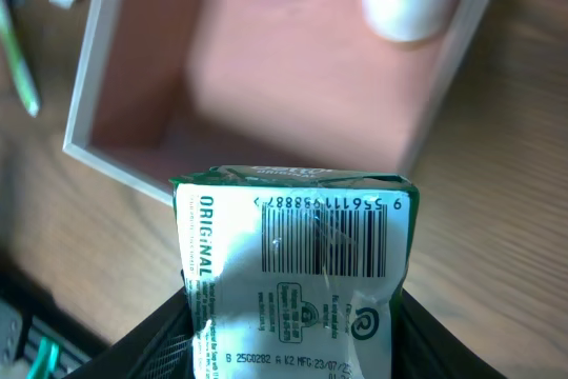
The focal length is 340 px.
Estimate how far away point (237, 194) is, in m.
0.071
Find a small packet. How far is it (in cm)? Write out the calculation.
Position in the image: (296, 235)
Endpoints: (183, 271), (405, 273)
Apparent size = √((405 - 183)² + (273 - 271)²) = 222 px
Actual size ≈ 4.7 cm
Depth = focal length × actual size / apparent size = 340 × 4.7 / 222 = 7.2 cm
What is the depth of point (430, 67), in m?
0.222
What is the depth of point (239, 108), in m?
0.267
